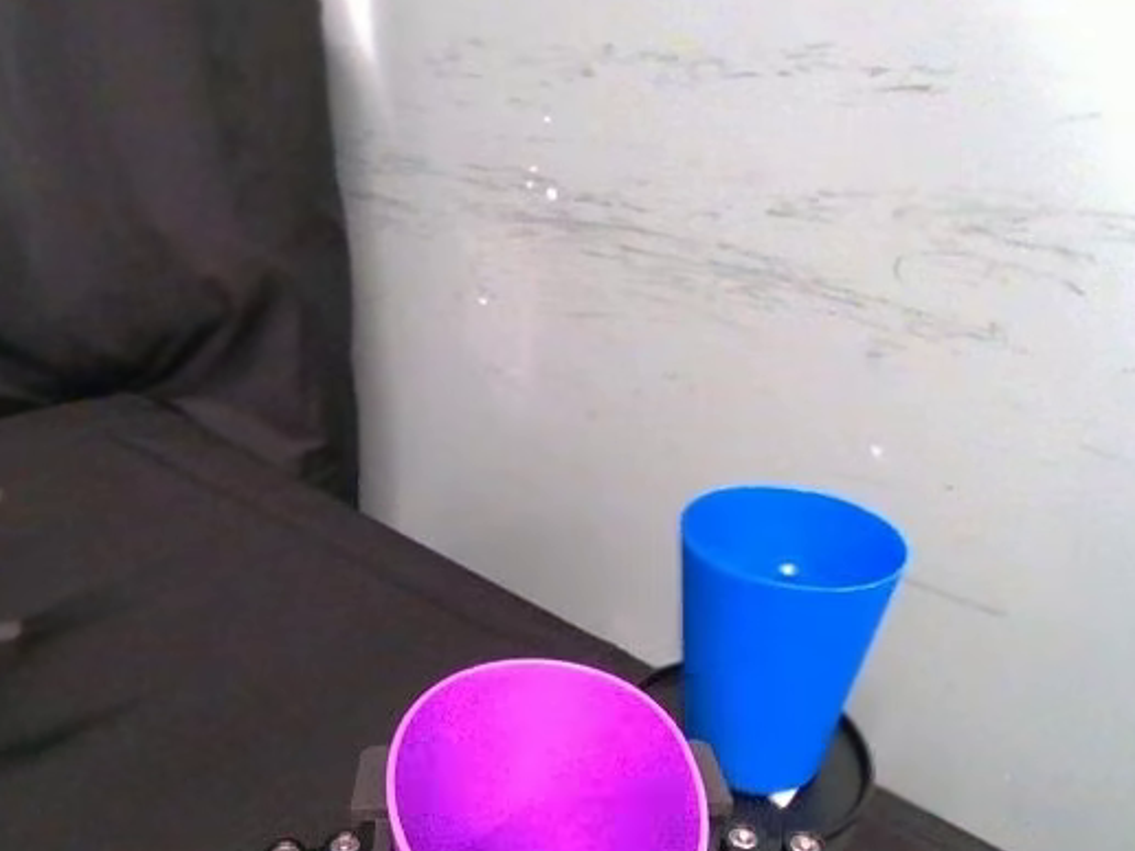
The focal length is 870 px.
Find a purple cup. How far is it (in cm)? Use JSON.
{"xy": [541, 821], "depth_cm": 17.1}
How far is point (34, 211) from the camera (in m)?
0.69
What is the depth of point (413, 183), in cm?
86.8
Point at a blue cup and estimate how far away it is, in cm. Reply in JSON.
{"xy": [784, 628], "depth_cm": 22.8}
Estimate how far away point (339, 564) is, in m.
0.56
